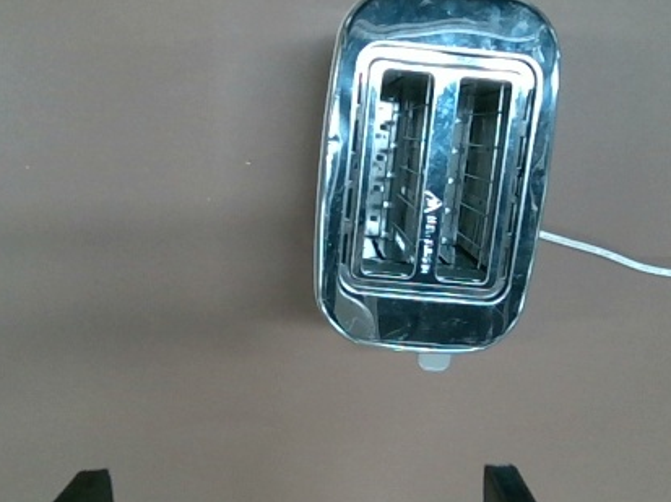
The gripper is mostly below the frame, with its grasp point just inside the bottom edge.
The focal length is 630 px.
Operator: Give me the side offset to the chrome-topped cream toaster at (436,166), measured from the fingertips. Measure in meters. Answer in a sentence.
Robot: For the fingers to line up with the chrome-topped cream toaster at (436,166), the hand should shift 0.08 meters to the right.
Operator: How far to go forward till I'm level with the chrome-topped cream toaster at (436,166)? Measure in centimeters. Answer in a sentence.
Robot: Only counting the approach direction, the chrome-topped cream toaster at (436,166) is forward of the fingertip plane by 27 centimeters.
